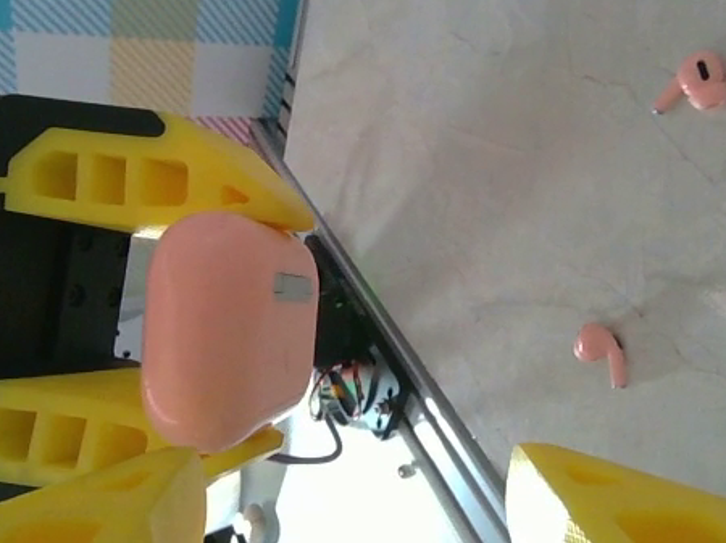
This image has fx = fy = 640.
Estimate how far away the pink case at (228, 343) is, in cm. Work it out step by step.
Physical size ≈ 4.3 cm
Endpoints: (222, 450), (237, 215)
Size in pixels = √((237 − 222)² + (450 − 215)²) = 235 px
Depth = focal length × physical size / size in pixels = 640 × 4.3 / 235 = 11.7 cm
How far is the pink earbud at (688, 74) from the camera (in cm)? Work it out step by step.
Physical size ≈ 1.7 cm
Endpoints: (687, 58), (691, 103)
Size in pixels = √((691 − 687)² + (103 − 58)²) = 45 px
Depth = focal length × physical size / size in pixels = 640 × 1.7 / 45 = 24.2 cm
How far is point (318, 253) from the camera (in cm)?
58.5
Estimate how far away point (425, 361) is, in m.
0.448
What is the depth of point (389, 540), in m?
0.514
